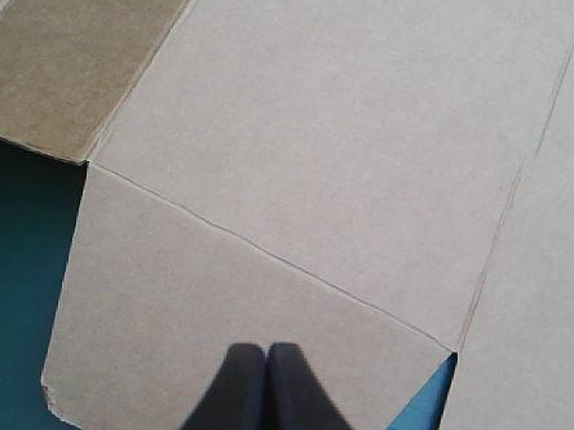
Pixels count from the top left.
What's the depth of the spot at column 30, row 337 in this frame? 27.9 centimeters.
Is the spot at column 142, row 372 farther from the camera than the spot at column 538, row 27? No.
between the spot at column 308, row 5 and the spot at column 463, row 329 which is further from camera The spot at column 308, row 5.
